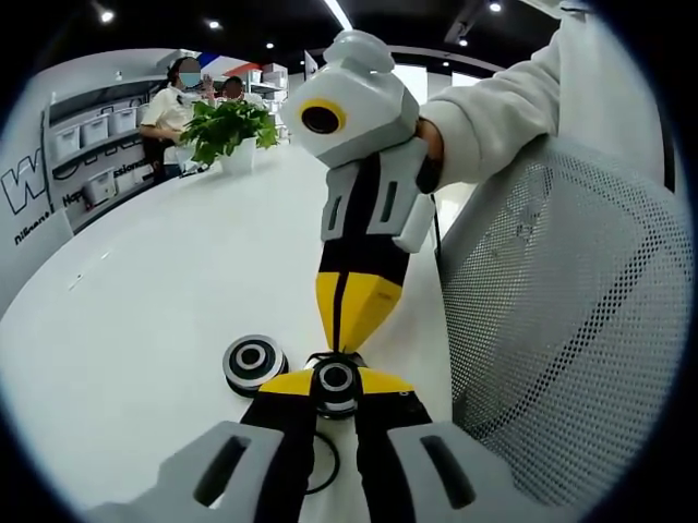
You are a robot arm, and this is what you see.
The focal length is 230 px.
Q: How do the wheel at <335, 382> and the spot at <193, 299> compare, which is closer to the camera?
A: the wheel at <335, 382>
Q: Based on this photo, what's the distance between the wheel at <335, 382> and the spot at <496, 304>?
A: 155 millimeters
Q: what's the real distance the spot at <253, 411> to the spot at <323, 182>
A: 534 millimeters
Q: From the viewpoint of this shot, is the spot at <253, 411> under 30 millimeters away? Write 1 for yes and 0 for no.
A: 0
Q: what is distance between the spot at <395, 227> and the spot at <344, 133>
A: 66 millimeters
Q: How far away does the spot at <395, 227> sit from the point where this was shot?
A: 114 millimeters
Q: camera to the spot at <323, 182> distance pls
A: 535 millimeters
